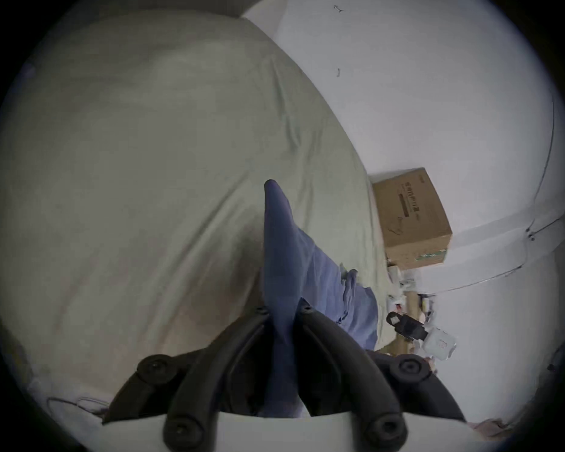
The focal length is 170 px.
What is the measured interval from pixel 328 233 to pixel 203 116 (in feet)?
0.96

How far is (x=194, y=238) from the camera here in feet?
0.43

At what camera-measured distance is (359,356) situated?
49mm

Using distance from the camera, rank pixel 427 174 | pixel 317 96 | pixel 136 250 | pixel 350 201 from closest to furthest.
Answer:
pixel 136 250
pixel 350 201
pixel 317 96
pixel 427 174

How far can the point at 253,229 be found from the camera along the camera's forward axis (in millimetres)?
188

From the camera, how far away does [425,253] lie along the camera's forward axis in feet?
3.11

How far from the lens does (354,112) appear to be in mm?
836

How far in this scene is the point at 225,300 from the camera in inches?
5.50

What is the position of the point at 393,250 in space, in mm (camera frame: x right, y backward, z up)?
(750, -1003, -167)

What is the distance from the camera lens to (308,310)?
0.296 ft

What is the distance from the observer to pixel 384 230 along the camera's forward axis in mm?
1065

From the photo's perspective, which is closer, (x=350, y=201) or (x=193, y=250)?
(x=193, y=250)

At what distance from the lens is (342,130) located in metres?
0.88

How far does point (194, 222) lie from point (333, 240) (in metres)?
0.28

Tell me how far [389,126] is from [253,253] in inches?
46.89

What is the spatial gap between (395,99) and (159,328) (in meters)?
1.25

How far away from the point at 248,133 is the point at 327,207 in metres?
0.23

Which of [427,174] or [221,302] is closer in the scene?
[221,302]

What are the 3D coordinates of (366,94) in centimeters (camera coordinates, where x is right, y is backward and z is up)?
(47.6, -71.4, 75.4)

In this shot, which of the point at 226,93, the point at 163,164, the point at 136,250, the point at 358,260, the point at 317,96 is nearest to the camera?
the point at 136,250

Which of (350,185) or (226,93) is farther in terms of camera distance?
(350,185)

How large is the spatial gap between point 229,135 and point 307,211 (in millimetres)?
171

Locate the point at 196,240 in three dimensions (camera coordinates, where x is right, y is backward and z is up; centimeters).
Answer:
(-7.2, -13.3, -1.2)
